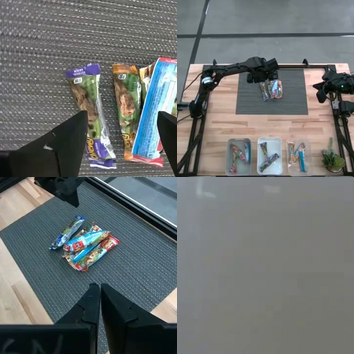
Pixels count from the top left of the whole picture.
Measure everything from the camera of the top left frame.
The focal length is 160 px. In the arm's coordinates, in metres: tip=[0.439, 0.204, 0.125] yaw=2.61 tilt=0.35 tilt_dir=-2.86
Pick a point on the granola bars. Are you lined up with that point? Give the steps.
Granola bars: at (134, 115)
Spot straight below the gripper: (100, 99)
Error right in the picture ≈ 0.042 m
Error up in the picture ≈ -0.020 m
Picture right, in the arm's axes = (cos(yaw), sin(yaw)) = (cos(2.61), sin(2.61)) = (-0.862, 0.507)
Picture up, in the arm's axes = (-sin(yaw), cos(yaw)) = (-0.507, -0.862)
Move = error right * picture right + error up * picture up = 0.042 * (-0.862, 0.507) + (-0.020) * (-0.507, -0.862) = (-0.026, 0.039) m
Goal = tip + move = (0.439, 0.204) + (-0.026, 0.039) = (0.413, 0.243) m
Length of the move = sqrt((-0.026)^2 + 0.039^2) = 0.047 m
Lined up (within 0.02 m)? 0.047 >= 0.02, so no
